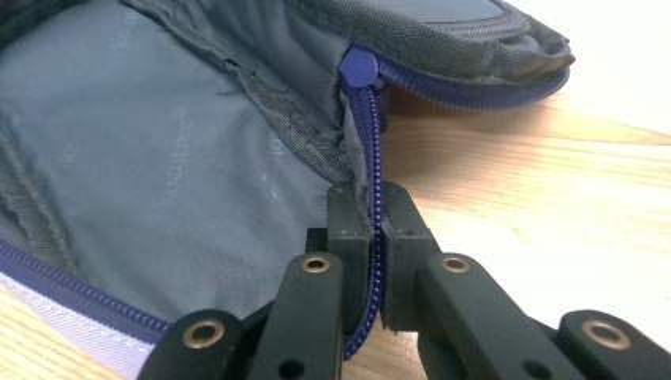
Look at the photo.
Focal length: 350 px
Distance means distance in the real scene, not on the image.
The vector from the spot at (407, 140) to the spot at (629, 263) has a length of 8.3 centimetres.
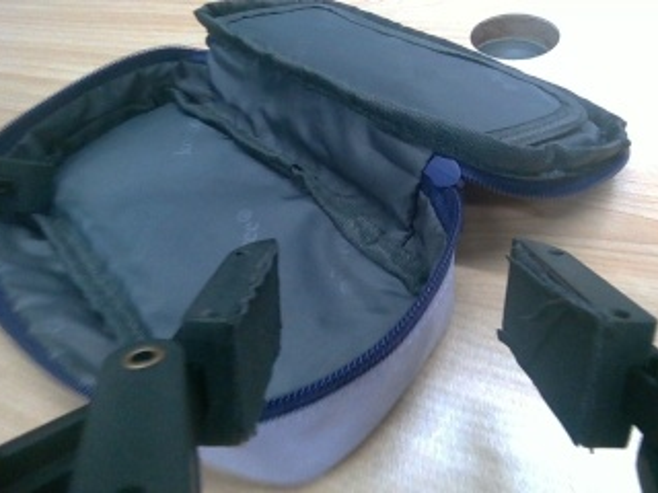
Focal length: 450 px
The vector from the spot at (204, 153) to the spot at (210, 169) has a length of 1.3 centimetres.
